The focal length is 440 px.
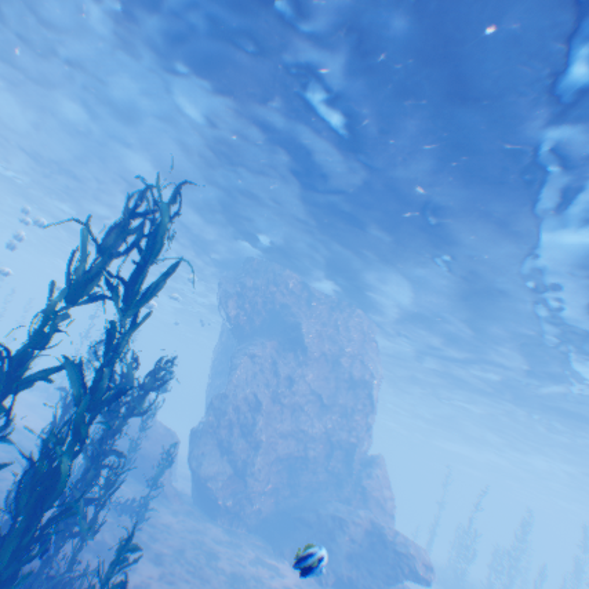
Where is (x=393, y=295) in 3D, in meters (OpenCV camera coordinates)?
(4.57, 0.16, 21.58)

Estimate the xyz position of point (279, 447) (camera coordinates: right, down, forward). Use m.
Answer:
(-0.80, 7.41, 20.74)

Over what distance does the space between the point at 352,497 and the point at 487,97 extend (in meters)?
18.2

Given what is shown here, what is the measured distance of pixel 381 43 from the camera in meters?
9.90

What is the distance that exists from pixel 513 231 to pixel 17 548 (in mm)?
14220

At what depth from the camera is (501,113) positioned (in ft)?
34.1

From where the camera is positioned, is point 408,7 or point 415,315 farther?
point 415,315

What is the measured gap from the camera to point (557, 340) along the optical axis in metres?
19.1

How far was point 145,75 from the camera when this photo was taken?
13.7 metres

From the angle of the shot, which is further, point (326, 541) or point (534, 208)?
point (326, 541)

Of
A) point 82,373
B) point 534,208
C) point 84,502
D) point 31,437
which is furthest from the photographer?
point 31,437

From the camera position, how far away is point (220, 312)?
23.3m

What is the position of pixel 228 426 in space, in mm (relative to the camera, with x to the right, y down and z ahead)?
(-3129, 6194, 19858)

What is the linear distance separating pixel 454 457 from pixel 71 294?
69.9 metres

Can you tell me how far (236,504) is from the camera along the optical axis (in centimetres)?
1923

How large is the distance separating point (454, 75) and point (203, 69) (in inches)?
261

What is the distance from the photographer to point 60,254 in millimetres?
48910

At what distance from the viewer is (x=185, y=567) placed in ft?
40.1

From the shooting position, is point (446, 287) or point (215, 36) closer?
point (215, 36)

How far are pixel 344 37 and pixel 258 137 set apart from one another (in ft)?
16.0

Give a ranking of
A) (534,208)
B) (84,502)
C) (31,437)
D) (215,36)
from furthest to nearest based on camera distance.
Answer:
(31,437)
(534,208)
(215,36)
(84,502)

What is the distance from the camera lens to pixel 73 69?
48.9ft

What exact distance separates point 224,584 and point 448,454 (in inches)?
2406
